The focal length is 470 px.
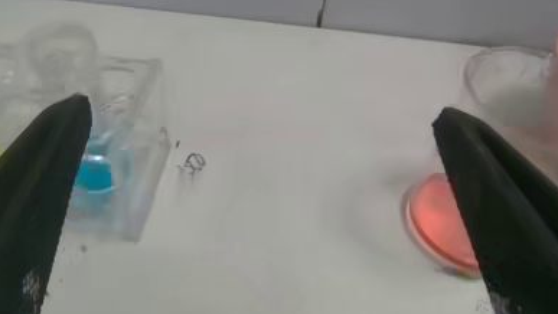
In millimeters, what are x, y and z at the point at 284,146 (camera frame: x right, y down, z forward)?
(3, -8, 338)

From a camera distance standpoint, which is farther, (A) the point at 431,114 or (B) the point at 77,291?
(A) the point at 431,114

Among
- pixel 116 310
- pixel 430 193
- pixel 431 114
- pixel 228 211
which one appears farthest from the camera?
pixel 431 114

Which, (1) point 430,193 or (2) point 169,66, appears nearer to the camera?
(1) point 430,193

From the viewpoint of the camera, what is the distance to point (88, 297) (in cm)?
24.4

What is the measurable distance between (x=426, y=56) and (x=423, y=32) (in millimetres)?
30

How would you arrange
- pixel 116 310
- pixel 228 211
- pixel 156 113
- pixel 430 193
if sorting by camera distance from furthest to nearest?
pixel 156 113, pixel 430 193, pixel 228 211, pixel 116 310

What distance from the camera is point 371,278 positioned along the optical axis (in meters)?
0.273

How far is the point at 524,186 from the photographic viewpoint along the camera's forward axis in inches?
3.69

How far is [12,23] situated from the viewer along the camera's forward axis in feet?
1.378

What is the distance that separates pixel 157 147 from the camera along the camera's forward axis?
0.317 meters

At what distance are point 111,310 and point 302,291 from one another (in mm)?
103

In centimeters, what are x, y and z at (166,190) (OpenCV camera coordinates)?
(-7.3, 2.2, 29.9)

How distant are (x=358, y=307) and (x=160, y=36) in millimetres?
290

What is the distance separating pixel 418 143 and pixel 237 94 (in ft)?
0.464

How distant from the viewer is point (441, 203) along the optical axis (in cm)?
31.3

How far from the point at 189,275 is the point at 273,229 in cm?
5.8

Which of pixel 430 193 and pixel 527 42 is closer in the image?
pixel 430 193

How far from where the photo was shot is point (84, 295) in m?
0.244

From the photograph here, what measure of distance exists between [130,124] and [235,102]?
4.80 inches

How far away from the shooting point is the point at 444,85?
0.407 meters

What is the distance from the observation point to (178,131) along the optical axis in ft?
1.106

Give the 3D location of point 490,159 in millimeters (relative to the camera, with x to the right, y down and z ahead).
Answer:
(42, 0, 100)
